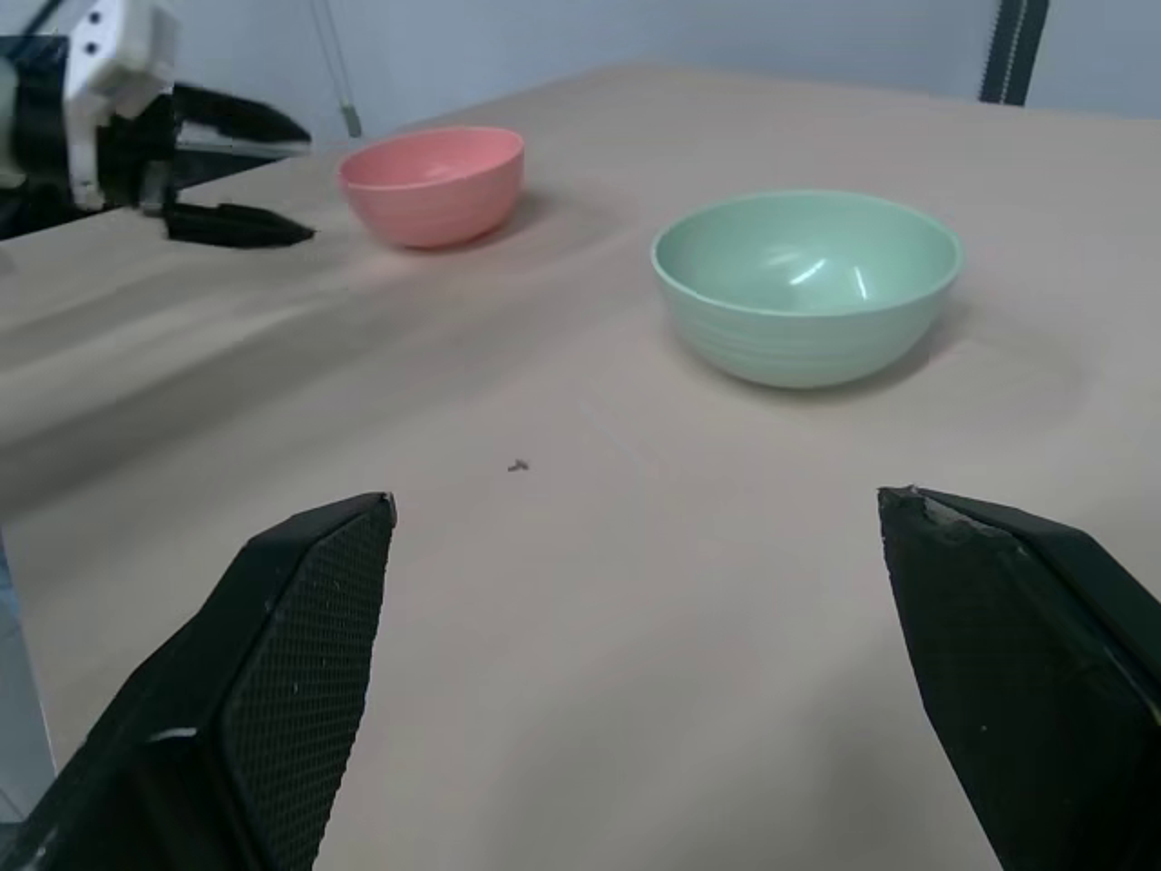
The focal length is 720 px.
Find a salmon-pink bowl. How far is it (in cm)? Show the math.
Location: (458, 207)
Edges: (343, 187), (519, 187)
Apparent size = 519 - 343 = 176 px
Physical size ≈ 10.9 cm
Distance from the camera = focal length * physical size / apparent size = 720 * 10.9 / 176 = 44.6 cm
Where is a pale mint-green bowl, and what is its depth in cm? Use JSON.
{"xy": [800, 289], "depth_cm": 35.4}
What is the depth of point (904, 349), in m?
0.285
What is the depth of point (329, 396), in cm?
35.0
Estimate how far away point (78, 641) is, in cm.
24.7
